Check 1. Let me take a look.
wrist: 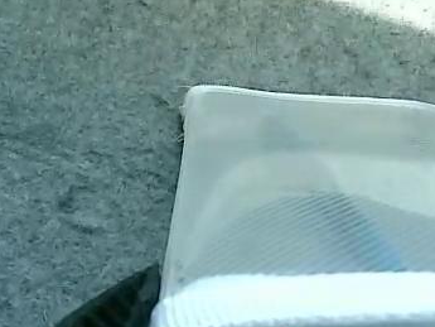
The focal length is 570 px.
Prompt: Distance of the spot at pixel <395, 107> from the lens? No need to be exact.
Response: Roughly 0.30 metres from the viewpoint.

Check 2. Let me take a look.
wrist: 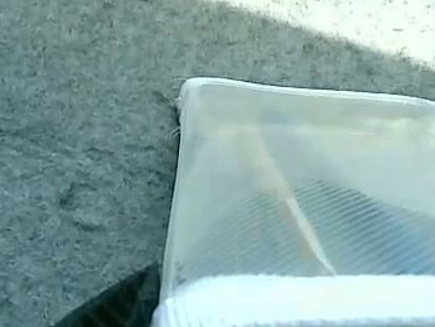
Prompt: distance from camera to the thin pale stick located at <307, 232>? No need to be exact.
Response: It's 0.26 metres away.

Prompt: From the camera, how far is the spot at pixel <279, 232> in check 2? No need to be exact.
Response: It's about 0.26 metres away.

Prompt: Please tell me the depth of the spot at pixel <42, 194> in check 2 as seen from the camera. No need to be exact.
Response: Estimated at 0.28 metres.

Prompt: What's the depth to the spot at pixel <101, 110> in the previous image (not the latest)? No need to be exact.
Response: 0.29 metres from the camera.

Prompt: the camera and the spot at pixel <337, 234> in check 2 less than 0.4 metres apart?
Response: yes

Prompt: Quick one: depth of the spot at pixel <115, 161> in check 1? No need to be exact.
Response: 0.29 metres.

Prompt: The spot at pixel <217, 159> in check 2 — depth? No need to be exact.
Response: 0.28 metres from the camera.

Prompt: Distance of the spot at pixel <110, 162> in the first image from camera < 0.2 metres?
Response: no

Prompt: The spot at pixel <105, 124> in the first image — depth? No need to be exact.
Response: Estimated at 0.29 metres.

